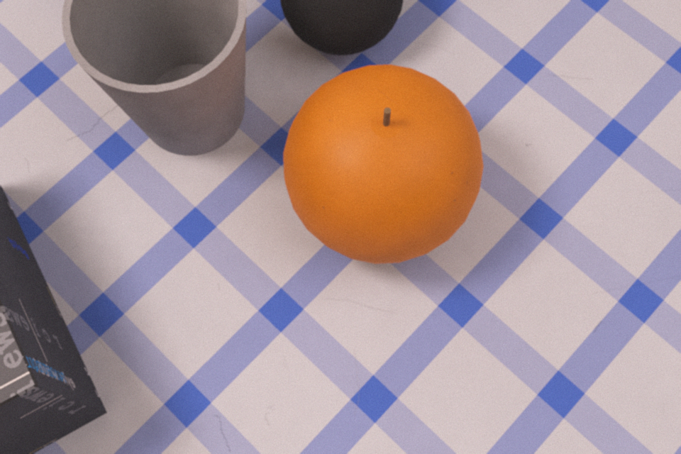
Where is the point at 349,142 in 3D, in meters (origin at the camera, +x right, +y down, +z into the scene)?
(0.003, -0.031, 0.291)

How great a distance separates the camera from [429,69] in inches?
15.08

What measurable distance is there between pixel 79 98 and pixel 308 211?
0.144 metres

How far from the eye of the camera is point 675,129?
14.60 inches

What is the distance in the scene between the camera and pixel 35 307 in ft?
1.010

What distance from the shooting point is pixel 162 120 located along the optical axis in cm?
32.1

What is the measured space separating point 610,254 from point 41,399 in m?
0.238

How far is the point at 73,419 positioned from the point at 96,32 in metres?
0.154

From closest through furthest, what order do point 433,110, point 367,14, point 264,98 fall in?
point 433,110 < point 367,14 < point 264,98

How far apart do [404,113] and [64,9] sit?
0.443ft

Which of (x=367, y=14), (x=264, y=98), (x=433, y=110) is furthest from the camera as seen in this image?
(x=264, y=98)

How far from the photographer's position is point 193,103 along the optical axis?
1.019ft

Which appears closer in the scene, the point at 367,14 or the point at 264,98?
the point at 367,14

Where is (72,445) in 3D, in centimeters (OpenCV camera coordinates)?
(-10.9, 8.9, 32.7)

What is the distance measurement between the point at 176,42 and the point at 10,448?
0.186 m

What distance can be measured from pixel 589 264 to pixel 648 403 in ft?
0.204

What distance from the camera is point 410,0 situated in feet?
1.299

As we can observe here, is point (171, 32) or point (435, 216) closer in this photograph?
point (435, 216)

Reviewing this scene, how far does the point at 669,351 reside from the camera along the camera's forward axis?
1.105 ft

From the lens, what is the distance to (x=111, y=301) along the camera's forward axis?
0.347 metres

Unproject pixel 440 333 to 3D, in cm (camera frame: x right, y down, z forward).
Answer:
(4.2, 4.5, 34.1)

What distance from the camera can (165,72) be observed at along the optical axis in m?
0.380

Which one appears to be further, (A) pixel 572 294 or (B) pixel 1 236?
(A) pixel 572 294
